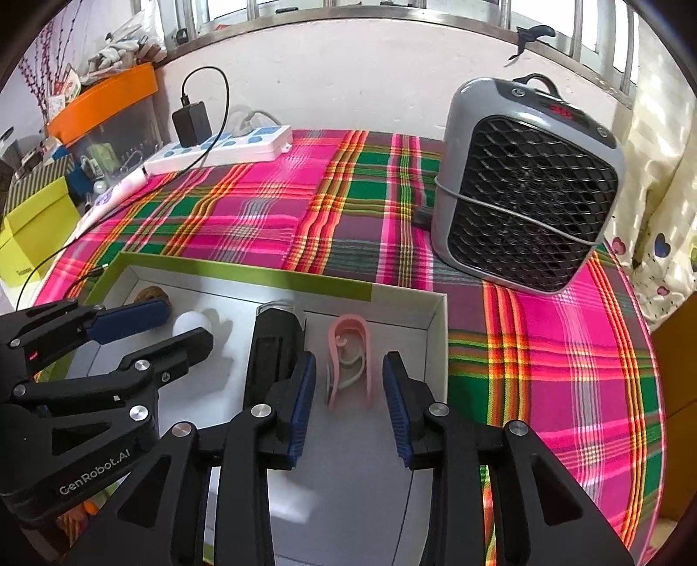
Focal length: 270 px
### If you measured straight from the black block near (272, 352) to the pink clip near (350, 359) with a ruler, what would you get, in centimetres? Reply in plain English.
The distance separating the black block near (272, 352) and the pink clip near (350, 359) is roughly 3.9 centimetres.

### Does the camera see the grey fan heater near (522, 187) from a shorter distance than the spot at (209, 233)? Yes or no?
yes

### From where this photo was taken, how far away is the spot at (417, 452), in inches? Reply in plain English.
Along the camera's viewing axis, the spot at (417, 452) is 2.6 inches out.

